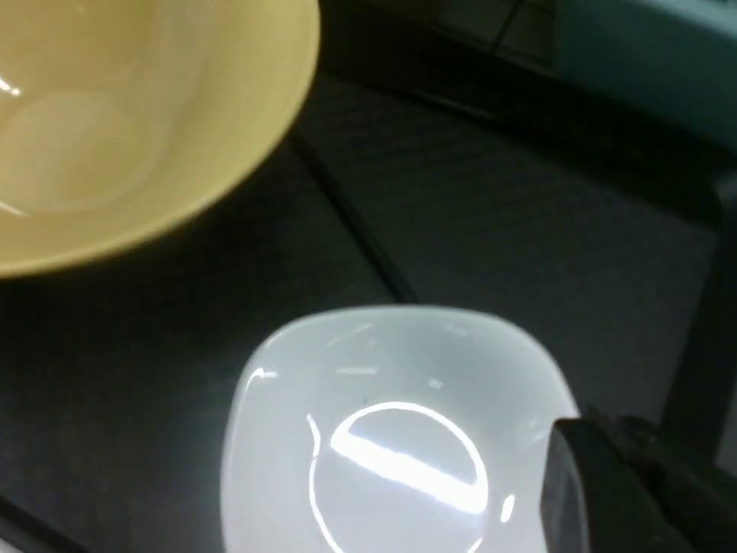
Prompt: Judging from the image, how far is the spot at pixel (x=517, y=291) from the spot at pixel (x=219, y=239)?
(A) 0.29m
(B) 0.13m
Response: B

Prompt: Tell me how far into the scene the spot at pixel (x=340, y=324) sits, measured from the camera.
(A) 0.12m
(B) 0.26m
(C) 0.56m
Response: B

Prompt: What distance separates the spot at pixel (x=474, y=38) from the camera?
(A) 1.16m
(B) 0.67m
(C) 2.00m
(D) 0.39m
Response: D

